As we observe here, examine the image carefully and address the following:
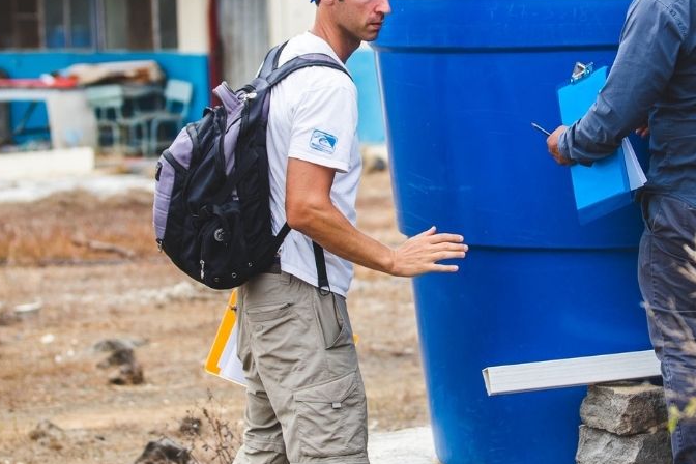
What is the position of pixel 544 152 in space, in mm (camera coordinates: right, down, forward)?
(484, -195, 3746)

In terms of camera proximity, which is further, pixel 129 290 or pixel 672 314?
pixel 129 290

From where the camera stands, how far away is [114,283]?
393 inches

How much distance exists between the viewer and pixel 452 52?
3.81m

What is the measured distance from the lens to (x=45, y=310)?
9.11 m

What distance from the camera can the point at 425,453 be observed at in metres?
4.47

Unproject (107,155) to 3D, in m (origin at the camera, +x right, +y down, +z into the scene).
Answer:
(-2.76, -0.87, 17.65)

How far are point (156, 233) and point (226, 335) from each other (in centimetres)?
42

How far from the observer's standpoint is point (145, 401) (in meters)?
7.06

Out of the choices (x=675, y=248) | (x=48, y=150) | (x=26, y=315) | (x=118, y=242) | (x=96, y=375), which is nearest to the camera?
(x=675, y=248)

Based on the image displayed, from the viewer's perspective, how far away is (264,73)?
144 inches

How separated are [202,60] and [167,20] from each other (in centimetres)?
108

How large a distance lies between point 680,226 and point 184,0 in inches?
608

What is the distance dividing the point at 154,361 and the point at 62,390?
668mm

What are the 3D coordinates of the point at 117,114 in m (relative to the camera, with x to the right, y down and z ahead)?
(-2.68, -1.37, 17.85)

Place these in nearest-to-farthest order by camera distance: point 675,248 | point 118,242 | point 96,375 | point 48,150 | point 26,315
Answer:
point 675,248, point 96,375, point 26,315, point 118,242, point 48,150

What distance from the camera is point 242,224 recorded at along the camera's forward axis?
3.56 meters

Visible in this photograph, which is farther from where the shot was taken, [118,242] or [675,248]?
[118,242]

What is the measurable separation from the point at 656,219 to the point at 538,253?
0.41 m

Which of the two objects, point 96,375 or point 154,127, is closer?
point 96,375

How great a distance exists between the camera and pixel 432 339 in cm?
413

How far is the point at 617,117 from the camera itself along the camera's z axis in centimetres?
335

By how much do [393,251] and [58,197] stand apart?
10.8 m
